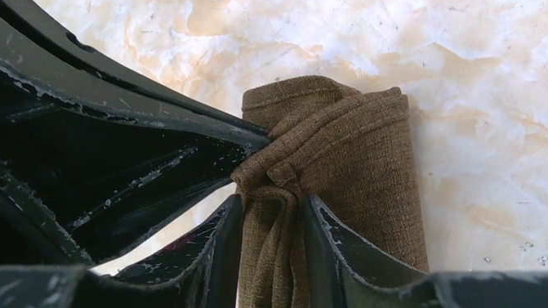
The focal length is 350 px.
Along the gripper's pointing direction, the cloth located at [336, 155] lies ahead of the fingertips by 0.5 inches.
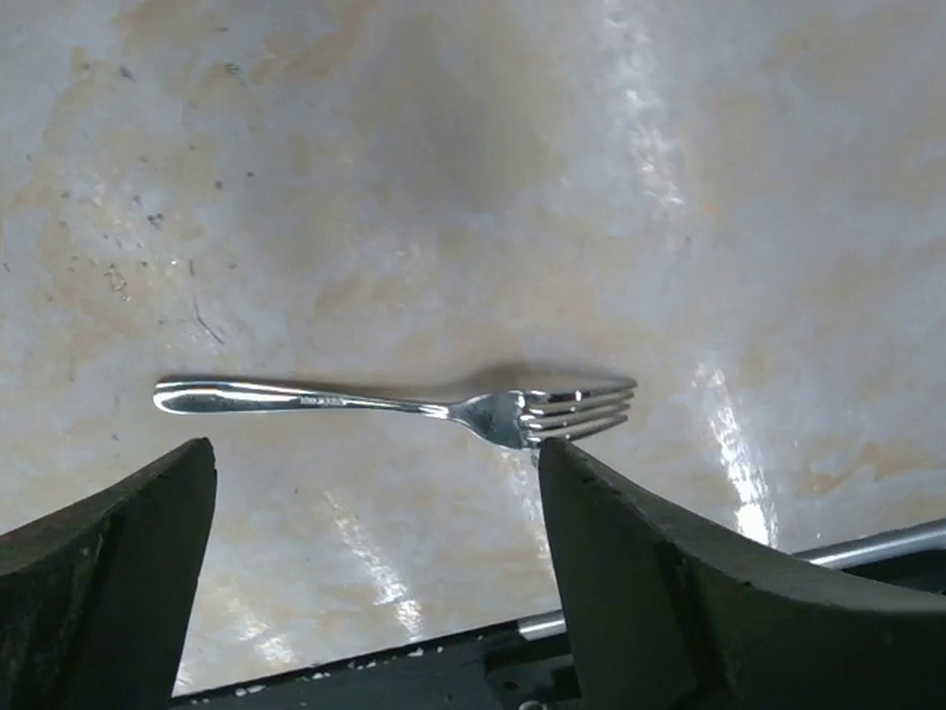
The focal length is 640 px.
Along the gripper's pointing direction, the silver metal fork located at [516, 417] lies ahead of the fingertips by 1.6 inches.
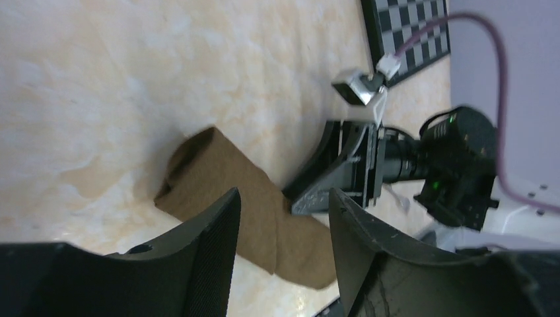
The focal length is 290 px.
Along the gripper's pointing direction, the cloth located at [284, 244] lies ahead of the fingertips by 2.3 inches.
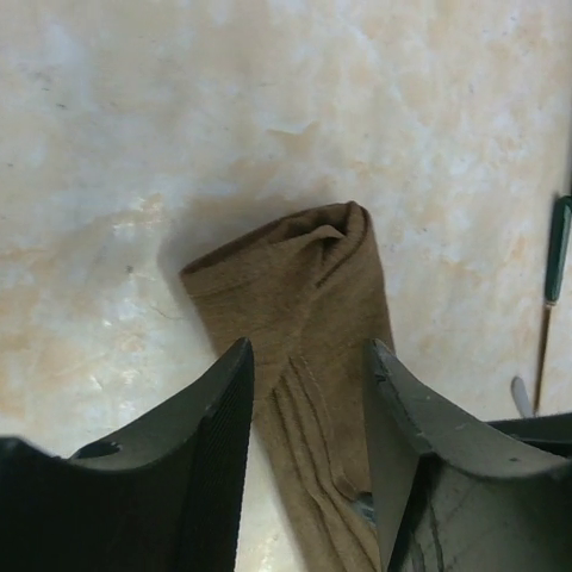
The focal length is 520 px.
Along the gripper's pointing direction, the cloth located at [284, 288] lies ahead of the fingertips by 2.0 inches.
